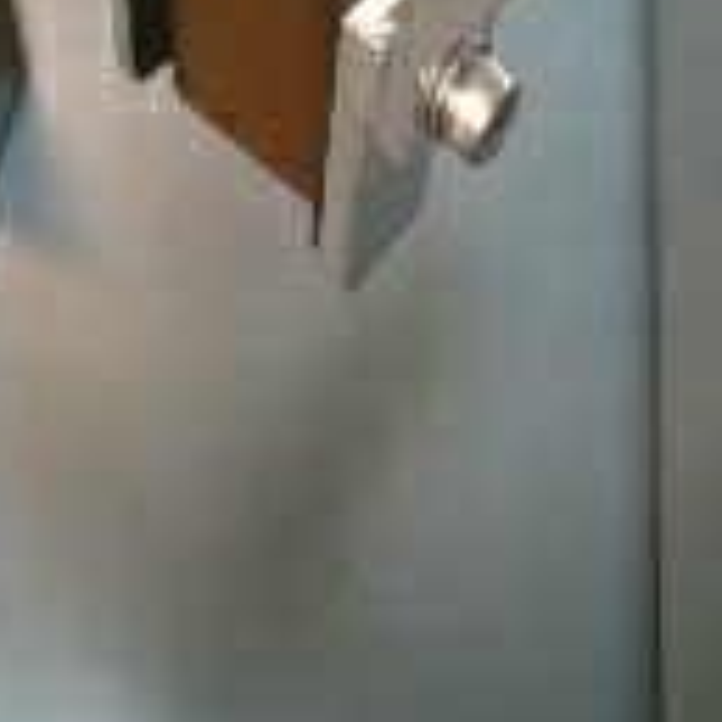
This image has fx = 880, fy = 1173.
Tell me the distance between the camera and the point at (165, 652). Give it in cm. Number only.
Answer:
21.9
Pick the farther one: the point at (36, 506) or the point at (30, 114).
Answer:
point at (30, 114)
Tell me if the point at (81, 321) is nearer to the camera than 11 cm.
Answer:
No
